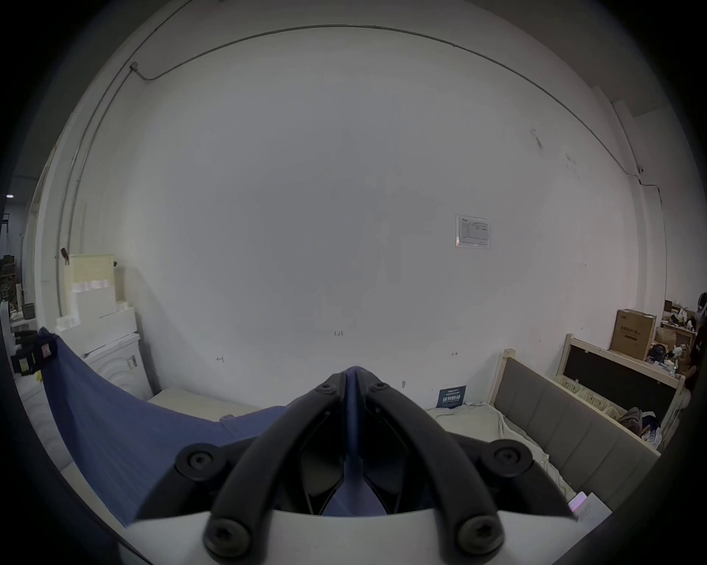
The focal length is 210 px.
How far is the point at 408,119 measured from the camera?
0.88 meters

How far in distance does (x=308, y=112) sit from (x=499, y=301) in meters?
1.46

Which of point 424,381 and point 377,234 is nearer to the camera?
point 377,234

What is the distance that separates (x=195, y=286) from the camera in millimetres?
900

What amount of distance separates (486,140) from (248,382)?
1958 mm

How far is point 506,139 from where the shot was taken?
0.91 m

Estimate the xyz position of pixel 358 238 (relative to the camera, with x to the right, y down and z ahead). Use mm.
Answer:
(20, -198, 926)

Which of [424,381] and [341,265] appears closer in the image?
[341,265]

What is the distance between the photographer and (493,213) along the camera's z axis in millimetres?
947

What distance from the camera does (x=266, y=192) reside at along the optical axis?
0.88 meters

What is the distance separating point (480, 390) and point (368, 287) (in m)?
0.96

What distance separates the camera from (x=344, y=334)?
957 millimetres

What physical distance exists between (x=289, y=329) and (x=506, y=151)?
164.9 centimetres

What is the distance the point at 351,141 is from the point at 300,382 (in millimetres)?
1230

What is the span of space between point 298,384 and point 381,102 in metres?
1.56

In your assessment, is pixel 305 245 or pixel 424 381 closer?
pixel 305 245

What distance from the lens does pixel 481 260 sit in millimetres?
964

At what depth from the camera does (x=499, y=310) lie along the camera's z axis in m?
0.99

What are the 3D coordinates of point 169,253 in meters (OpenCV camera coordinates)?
(-1.037, -0.164, 0.874)

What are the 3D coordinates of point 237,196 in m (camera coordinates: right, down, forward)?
(-0.571, -0.424, 0.871)

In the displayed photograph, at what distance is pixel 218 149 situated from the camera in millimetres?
832
